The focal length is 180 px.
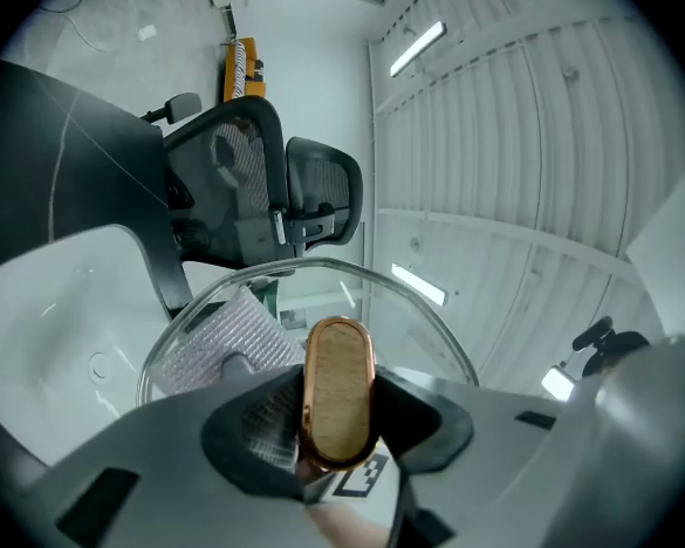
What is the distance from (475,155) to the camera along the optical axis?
55.68 inches

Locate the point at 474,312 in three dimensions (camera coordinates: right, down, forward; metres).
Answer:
(1.518, 0.428, 1.736)

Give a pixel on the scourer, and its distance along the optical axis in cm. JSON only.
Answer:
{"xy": [227, 338], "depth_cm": 13.1}

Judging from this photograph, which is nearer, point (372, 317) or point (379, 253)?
point (379, 253)

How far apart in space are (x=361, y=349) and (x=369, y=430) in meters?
0.047

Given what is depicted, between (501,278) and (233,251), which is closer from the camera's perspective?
(233,251)

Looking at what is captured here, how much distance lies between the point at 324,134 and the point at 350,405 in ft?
12.054

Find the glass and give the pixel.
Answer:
[415,315]

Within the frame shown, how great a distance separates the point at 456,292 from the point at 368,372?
7.726 ft

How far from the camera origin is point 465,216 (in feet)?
5.246

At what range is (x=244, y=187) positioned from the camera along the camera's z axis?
1.092 ft

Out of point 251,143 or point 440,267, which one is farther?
point 440,267

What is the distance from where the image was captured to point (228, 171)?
11.99 inches

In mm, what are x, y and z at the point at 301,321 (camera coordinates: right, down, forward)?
(-986, 1145, 4102)

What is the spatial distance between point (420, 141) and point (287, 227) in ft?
9.203

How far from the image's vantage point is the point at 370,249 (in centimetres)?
378.8

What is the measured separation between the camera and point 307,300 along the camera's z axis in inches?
150.46

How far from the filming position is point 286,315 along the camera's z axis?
393.1cm

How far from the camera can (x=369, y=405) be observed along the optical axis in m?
0.084
